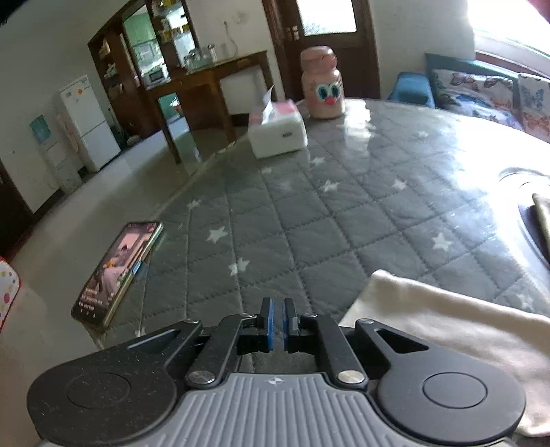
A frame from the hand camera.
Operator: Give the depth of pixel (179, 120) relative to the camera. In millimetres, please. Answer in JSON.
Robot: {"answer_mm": 3411}
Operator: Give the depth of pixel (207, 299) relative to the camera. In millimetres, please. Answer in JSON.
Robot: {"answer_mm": 225}
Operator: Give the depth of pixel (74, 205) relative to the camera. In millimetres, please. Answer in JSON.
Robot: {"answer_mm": 2432}
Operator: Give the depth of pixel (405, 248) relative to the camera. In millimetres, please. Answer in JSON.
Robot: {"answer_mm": 217}
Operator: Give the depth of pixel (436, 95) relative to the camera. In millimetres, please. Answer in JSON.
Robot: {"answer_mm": 1211}
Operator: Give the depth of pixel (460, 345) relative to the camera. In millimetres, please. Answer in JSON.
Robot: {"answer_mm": 138}
